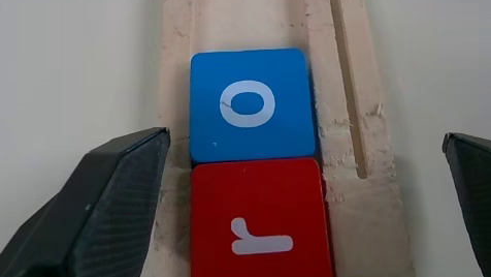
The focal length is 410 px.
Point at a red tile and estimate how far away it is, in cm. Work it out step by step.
Pixel: (270, 201)
Opposite edges: (191, 234), (326, 226)
Apparent span = sqrt((326 - 191)^2 + (234 - 226)^2) = 135 px
Physical span: about 3.0 cm
Depth = focal length * physical span / apparent span = 410 * 3.0 / 135 = 9.1 cm
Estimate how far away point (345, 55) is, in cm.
11.3
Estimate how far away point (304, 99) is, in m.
0.10
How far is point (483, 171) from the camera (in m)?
0.09
